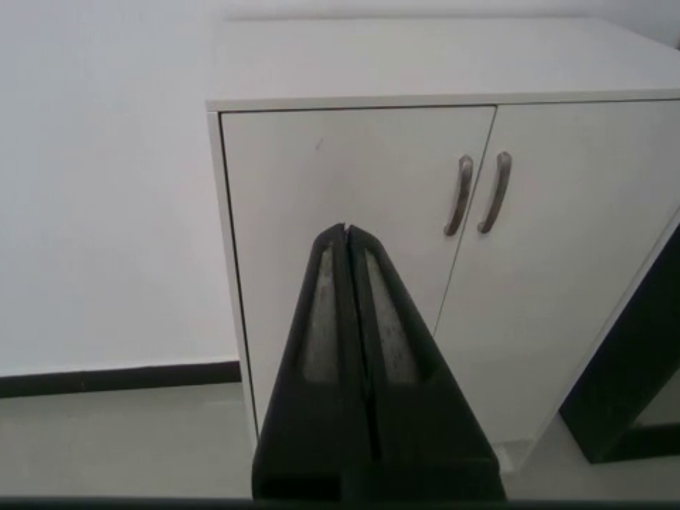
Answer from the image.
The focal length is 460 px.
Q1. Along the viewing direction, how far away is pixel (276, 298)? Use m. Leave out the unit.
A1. 0.550

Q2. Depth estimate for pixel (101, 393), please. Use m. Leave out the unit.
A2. 1.041

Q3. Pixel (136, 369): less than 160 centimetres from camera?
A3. Yes.

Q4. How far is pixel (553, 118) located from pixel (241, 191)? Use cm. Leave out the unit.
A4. 31.4

